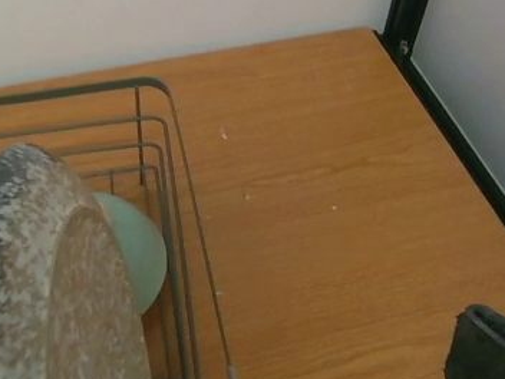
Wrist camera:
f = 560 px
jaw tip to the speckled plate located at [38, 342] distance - 10.5 cm
